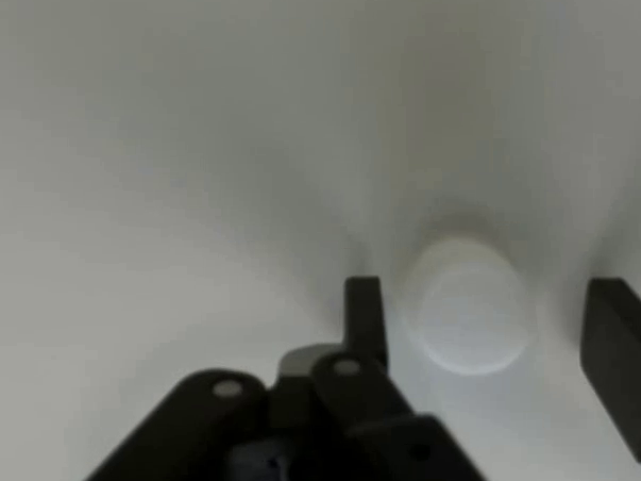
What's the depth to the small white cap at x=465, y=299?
16.1 cm
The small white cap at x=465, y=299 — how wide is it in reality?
2.9 cm
